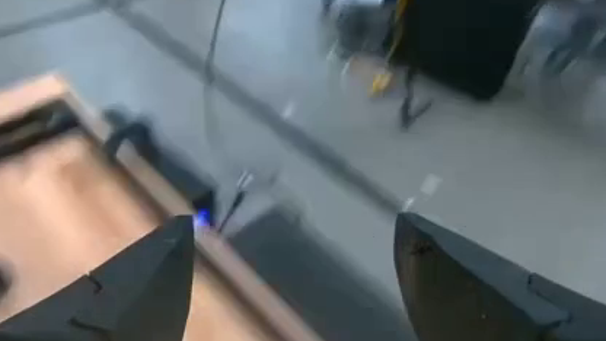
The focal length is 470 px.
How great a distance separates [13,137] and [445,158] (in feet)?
5.961

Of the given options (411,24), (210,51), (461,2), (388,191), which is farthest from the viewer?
(210,51)

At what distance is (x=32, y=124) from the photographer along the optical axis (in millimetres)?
733

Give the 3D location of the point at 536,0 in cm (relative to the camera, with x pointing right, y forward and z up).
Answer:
(97.0, 204.8, 71.2)

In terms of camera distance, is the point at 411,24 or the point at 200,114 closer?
the point at 200,114

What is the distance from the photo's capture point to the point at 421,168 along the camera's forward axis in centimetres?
209.3

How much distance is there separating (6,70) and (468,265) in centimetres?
276.1

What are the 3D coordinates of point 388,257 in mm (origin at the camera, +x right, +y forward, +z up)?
(297, 1734, -307)

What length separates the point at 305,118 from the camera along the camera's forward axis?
226.2 centimetres

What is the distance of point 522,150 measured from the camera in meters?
2.252

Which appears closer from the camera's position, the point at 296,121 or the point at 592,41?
the point at 296,121

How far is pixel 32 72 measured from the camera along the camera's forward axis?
7.542ft

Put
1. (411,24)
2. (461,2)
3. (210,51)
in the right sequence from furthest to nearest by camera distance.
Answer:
(210,51) > (411,24) > (461,2)

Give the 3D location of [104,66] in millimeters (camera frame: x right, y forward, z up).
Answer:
(-1063, 2399, 556)

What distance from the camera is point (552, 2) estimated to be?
2159 mm

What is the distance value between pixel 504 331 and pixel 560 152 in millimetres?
2478

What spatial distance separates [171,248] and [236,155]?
77.38 inches

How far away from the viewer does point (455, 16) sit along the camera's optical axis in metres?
2.260

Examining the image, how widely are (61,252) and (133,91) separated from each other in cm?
184.0

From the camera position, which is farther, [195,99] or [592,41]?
[592,41]

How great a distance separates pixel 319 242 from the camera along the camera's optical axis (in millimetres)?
860

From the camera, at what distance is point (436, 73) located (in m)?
2.499

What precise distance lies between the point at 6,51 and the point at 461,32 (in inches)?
93.39
